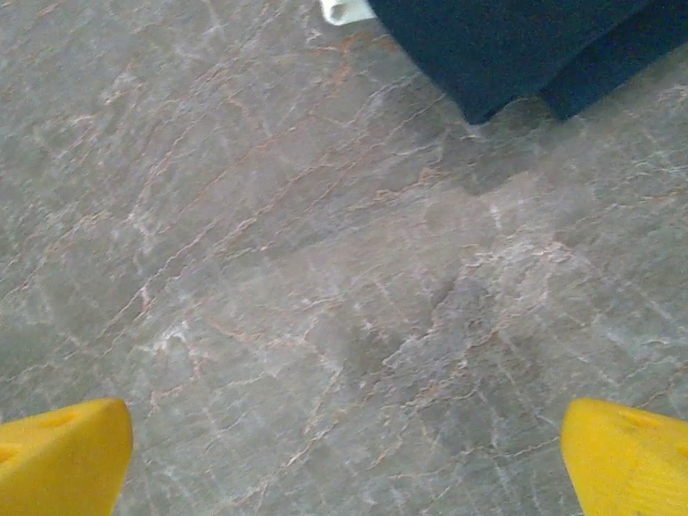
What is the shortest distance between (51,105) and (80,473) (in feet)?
0.908

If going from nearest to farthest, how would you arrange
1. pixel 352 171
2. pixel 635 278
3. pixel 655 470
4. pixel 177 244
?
1. pixel 655 470
2. pixel 635 278
3. pixel 352 171
4. pixel 177 244

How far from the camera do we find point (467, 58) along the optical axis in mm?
141

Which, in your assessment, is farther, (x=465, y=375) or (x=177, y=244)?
(x=177, y=244)

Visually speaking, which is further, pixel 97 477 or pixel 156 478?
pixel 156 478

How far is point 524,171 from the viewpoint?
19.6 centimetres

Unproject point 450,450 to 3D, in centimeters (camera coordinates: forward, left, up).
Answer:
(19.2, -4.7, -8.6)

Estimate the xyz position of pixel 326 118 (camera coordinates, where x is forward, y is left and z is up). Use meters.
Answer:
(0.224, 0.009, 0.072)

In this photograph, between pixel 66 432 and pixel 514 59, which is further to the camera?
pixel 514 59

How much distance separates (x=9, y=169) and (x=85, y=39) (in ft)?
0.319

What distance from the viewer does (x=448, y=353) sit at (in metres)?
0.196

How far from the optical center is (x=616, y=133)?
0.187m

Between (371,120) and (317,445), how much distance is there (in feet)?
0.531

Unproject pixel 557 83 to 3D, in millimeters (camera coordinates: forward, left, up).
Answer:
(161, -80, 66)

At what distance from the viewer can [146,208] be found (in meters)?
0.246

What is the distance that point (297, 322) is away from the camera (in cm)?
21.6

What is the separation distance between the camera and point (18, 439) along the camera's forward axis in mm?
72

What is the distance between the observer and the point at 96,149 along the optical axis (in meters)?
0.260

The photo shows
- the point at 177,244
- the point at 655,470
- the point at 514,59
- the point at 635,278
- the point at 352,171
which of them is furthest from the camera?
the point at 177,244

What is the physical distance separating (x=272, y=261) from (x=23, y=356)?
0.170 metres

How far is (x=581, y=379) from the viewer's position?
0.181 m

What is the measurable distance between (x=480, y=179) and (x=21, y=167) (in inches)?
11.09

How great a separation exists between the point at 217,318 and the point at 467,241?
0.134 meters
